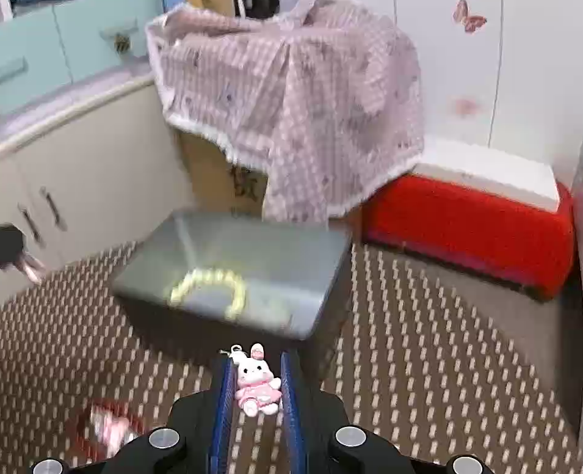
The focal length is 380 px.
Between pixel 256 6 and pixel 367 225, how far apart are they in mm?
923

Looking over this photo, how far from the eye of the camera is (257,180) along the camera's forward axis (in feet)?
3.389

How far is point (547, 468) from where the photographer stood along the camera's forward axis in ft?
0.524

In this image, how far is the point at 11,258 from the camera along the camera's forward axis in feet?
0.448

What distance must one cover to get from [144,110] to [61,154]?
27.7 centimetres

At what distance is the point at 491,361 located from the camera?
232mm

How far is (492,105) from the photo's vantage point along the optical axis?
122.4 centimetres

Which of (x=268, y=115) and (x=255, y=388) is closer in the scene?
(x=255, y=388)

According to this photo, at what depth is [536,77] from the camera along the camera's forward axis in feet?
3.493

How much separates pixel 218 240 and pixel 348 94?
30.02 inches

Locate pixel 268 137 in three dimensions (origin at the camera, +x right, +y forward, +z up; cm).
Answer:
(-4.9, 85.7, 23.1)

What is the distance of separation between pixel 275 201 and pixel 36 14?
0.790m

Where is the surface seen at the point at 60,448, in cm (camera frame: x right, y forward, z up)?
(-15.7, 19.4, -14.3)

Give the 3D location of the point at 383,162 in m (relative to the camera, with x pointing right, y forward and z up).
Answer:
(0.293, 1.162, 0.237)

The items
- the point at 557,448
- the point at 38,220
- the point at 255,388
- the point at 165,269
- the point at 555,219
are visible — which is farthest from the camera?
the point at 555,219

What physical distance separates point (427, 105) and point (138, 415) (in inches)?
57.11

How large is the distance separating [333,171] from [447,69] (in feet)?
2.399

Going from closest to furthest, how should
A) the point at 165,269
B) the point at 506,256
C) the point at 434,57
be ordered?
the point at 165,269, the point at 506,256, the point at 434,57

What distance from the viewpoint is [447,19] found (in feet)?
3.697

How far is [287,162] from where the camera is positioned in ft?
2.672

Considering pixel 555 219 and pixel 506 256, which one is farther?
pixel 506 256

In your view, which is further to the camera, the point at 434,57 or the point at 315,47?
the point at 434,57

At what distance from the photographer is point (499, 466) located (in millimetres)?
170
